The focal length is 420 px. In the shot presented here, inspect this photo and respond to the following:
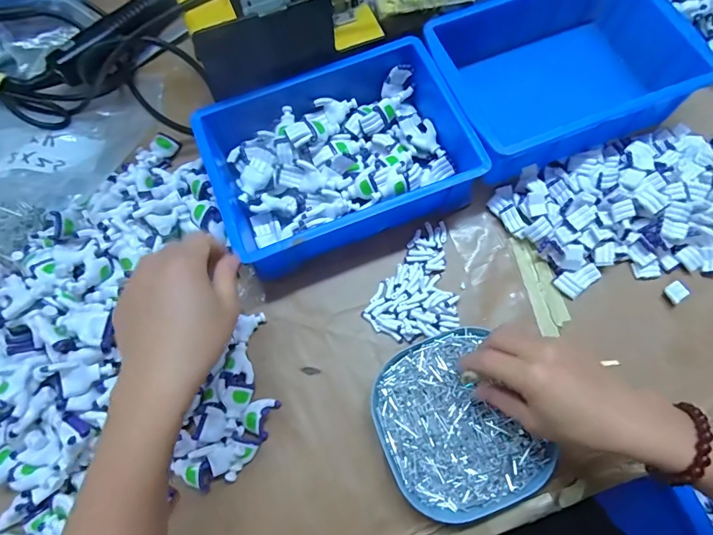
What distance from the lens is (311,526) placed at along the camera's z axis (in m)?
0.36

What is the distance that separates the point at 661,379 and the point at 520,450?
0.547 ft

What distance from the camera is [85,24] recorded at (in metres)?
0.53

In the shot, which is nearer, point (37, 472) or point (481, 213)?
point (37, 472)

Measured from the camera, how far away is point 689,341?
15.85 inches

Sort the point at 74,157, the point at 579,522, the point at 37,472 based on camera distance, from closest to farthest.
the point at 37,472 < the point at 579,522 < the point at 74,157

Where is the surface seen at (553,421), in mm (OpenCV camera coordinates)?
(134, 105, 283)

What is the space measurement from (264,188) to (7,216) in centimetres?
26.9

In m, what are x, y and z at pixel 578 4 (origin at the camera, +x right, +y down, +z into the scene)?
(0.271, -0.321, 0.508)

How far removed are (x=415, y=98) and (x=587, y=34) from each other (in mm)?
252

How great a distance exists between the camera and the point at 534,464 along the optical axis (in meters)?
0.35

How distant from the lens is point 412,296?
0.41 m

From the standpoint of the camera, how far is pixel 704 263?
42.1 centimetres

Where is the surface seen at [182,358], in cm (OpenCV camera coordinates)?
(-10.0, 5.3, 24.1)

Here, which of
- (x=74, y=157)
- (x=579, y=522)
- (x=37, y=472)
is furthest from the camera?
(x=74, y=157)

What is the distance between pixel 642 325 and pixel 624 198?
0.13 m

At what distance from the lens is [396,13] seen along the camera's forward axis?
0.45m

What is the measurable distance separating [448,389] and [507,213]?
0.19 m

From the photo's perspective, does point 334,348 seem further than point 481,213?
No

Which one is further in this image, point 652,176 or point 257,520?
point 652,176

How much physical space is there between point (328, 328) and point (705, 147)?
44.2 centimetres

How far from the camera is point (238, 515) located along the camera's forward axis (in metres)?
0.37

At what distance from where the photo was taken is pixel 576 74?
0.56 metres
